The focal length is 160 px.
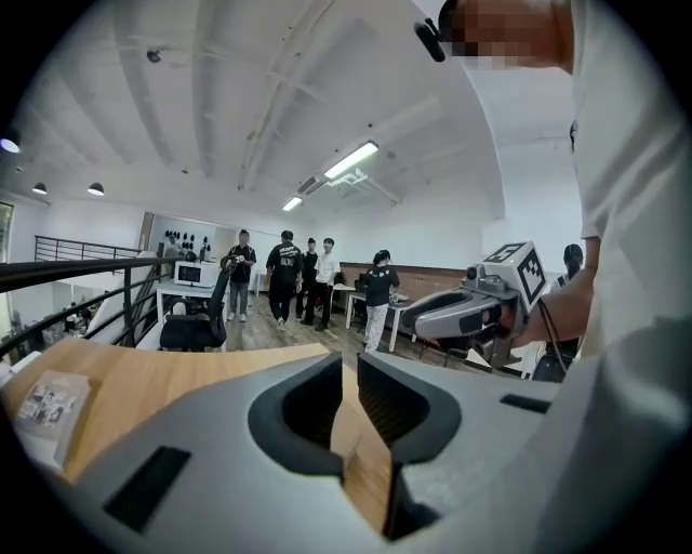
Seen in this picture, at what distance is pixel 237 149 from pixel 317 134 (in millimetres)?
2061

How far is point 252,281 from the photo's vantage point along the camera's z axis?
16.563 feet

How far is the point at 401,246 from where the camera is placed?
324.7 cm

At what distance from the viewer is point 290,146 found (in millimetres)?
2685

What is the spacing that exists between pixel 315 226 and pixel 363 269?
123.42 inches

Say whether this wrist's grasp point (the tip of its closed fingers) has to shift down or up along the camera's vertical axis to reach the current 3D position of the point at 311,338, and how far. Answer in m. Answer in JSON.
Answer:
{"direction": "down", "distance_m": 1.001}

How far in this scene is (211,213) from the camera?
4204mm

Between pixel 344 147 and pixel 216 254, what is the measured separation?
228.11 inches

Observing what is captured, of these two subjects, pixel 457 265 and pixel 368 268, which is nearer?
pixel 457 265

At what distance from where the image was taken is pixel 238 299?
2791mm

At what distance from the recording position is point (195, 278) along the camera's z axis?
1406 mm

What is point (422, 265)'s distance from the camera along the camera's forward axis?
113.83 inches

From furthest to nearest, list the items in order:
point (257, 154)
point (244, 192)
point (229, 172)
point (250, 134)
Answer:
point (244, 192) > point (229, 172) > point (257, 154) > point (250, 134)

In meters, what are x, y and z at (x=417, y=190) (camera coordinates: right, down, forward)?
(1.427, -1.688, 2.955)

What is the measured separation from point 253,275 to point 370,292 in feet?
14.937

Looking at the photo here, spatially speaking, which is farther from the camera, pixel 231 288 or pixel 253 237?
pixel 253 237

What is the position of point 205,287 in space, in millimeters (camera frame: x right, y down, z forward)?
(-1579, 148, 1485)

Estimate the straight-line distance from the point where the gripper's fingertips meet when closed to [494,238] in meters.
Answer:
2.680

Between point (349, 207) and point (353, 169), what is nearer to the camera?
point (353, 169)

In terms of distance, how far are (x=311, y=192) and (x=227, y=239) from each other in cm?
430.3

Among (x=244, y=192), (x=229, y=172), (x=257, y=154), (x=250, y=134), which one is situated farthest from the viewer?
(x=244, y=192)

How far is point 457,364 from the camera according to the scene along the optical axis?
200.0cm

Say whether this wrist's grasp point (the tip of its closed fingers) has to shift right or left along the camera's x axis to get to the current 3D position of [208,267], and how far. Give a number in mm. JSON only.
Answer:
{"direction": "left", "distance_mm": 1572}

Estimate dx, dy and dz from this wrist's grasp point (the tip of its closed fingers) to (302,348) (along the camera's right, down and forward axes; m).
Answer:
(-0.220, 0.298, 0.601)

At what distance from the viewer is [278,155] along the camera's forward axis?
2.953 metres

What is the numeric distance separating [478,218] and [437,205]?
788 mm

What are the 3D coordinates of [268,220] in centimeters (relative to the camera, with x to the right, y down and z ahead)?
(-275.4, -188.5, 523.2)
